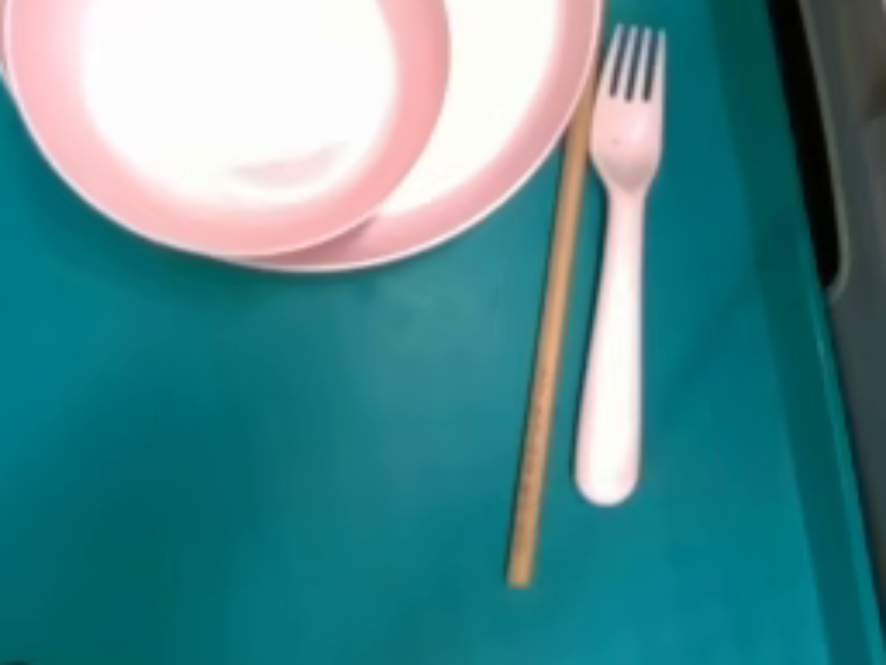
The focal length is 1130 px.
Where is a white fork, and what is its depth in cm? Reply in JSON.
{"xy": [632, 108], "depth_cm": 38.0}
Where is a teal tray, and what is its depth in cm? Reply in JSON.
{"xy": [187, 449], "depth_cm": 34.7}
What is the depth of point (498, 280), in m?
0.373
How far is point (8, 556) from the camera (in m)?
0.333
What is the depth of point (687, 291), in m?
0.390
